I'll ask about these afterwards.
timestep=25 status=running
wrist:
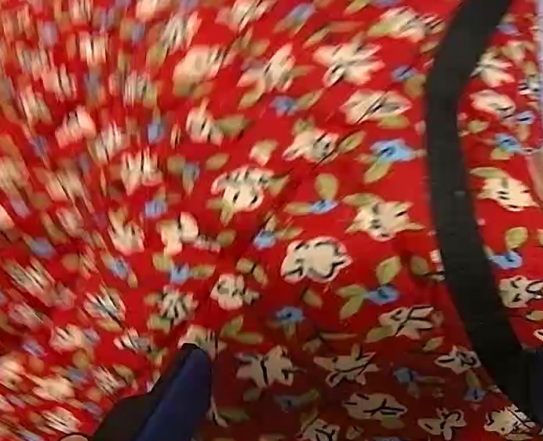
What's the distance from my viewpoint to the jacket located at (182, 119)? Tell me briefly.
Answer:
Depth: 13.7 centimeters.
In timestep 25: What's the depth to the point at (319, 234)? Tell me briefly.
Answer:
It's roughly 11.7 centimeters from the lens.
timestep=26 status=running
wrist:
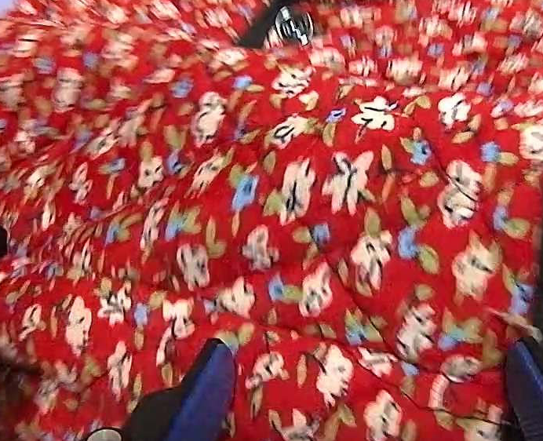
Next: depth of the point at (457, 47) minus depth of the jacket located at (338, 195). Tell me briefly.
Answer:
Approximately 7.8 centimeters.
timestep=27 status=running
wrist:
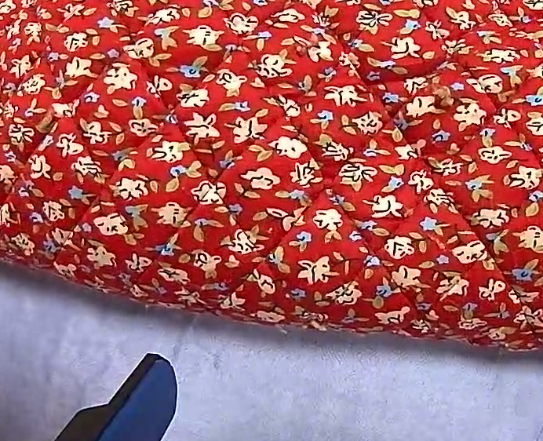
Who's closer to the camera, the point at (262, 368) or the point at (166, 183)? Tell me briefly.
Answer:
The point at (166, 183) is nearer the lens.
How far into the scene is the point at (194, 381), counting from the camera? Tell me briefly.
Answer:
Around 28.6 centimeters.
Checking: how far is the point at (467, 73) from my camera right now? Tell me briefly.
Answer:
18.5 centimeters.
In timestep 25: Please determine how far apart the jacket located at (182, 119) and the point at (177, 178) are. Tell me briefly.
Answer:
Estimated: 1.7 centimeters.
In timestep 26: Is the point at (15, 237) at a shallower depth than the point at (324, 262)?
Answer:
No.
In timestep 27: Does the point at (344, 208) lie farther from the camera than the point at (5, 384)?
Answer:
No.
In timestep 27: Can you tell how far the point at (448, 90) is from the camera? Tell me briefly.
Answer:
18.6 centimeters.
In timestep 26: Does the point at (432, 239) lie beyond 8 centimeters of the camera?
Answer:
Yes.
